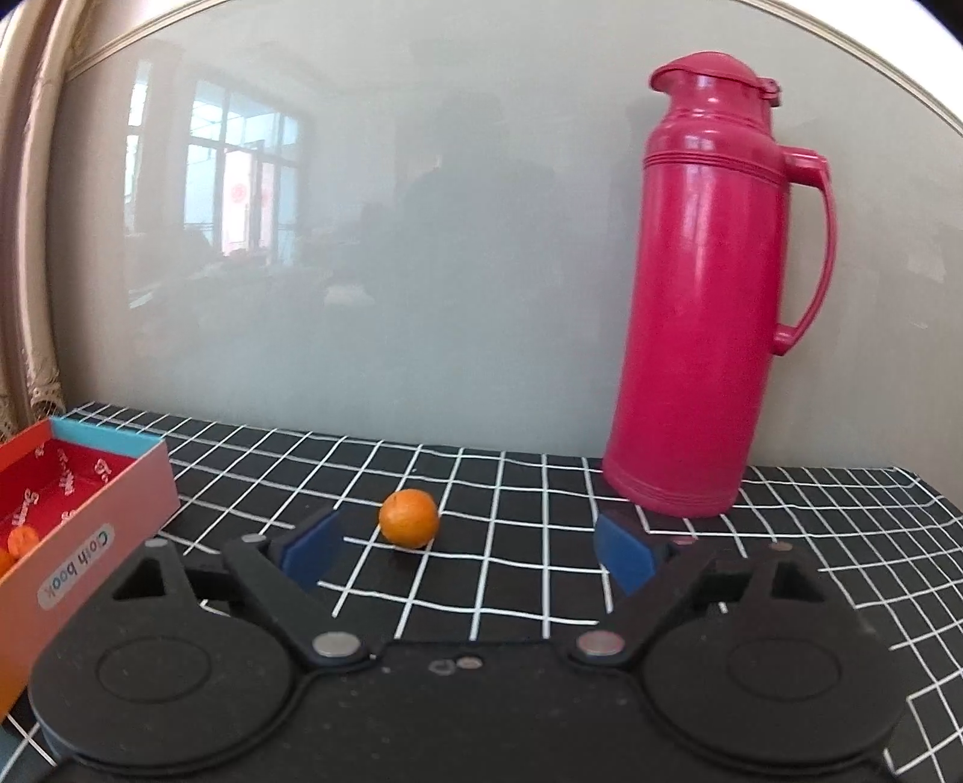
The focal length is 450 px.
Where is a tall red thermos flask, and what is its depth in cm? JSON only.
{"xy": [707, 332], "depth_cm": 29.2}
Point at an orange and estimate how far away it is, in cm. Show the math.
Position in the image: (409, 512)
Edges: (378, 518), (438, 518)
Apparent span = 438 - 378 = 60 px
True span ≈ 3.7 cm
Distance from the camera = focal length · true span / apparent span = 450 · 3.7 / 60 = 27.8 cm
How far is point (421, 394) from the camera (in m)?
0.450
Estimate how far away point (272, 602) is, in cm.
6.5
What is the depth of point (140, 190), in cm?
40.2
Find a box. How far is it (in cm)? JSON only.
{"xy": [121, 485], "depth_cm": 21.8}
